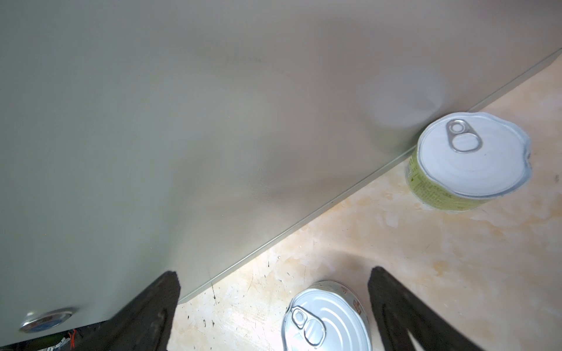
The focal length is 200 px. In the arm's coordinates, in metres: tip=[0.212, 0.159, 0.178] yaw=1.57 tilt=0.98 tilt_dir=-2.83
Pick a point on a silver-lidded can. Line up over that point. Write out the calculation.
Silver-lidded can: pixel (325, 319)
Where the gripper would land: (330, 271)
Gap right in the image: about 0.000 m
Gap up in the image: about -0.035 m
Image right, in the arm's axes = (cos(yaw), sin(yaw)) = (cos(1.57), sin(1.57)) = (0.001, 1.000)
Image up, in the arm's axes = (-sin(yaw), cos(yaw)) = (-1.000, 0.001)
Move = gap right * image right + gap up * image up = 0.000 * (0.001, 1.000) + (-0.035) * (-1.000, 0.001) = (0.035, 0.000) m
Target = tip + move = (0.212, 0.159) + (0.035, 0.000) = (0.247, 0.159) m
Distance to move = sqrt(0.035^2 + 0.000^2) = 0.035 m
Already lined up (within 0.02 m)? 0.035 >= 0.02, so no
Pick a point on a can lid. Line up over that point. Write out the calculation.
Can lid: pixel (473, 148)
Where the gripper would land: (330, 271)
Gap right in the image: about 0.141 m
Gap up in the image: about 0.089 m
Image right, in the arm's axes = (cos(yaw), sin(yaw)) = (cos(1.57), sin(1.57)) = (0.001, 1.000)
Image up, in the arm's axes = (-sin(yaw), cos(yaw)) = (-1.000, 0.001)
Move = gap right * image right + gap up * image up = 0.141 * (0.001, 1.000) + 0.089 * (-1.000, 0.001) = (-0.089, 0.141) m
Target = tip + move = (0.212, 0.159) + (-0.089, 0.141) = (0.123, 0.300) m
Distance to move = sqrt((-0.089)^2 + 0.141^2) = 0.167 m
Already lined up (within 0.02 m)? 0.167 >= 0.02, so no
